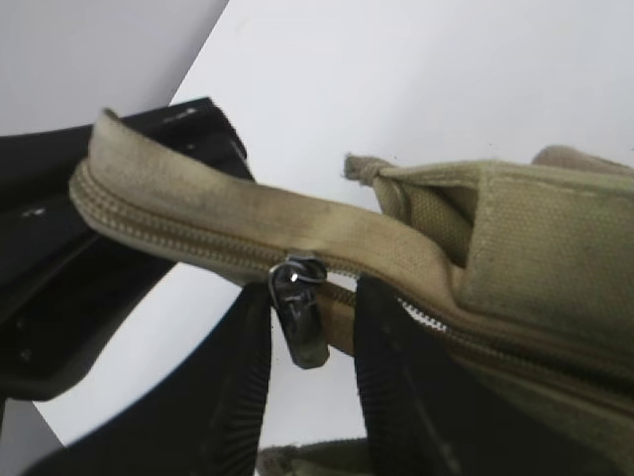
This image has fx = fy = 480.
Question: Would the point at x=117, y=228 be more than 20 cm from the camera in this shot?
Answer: Nope

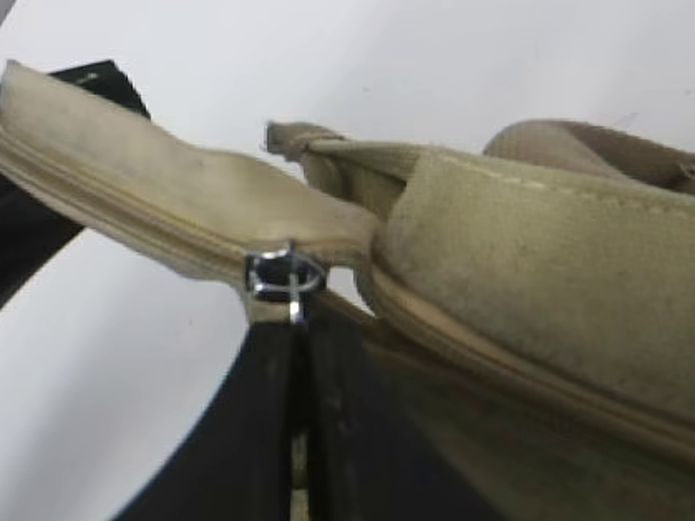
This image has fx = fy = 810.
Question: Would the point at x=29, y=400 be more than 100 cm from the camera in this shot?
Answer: Nope

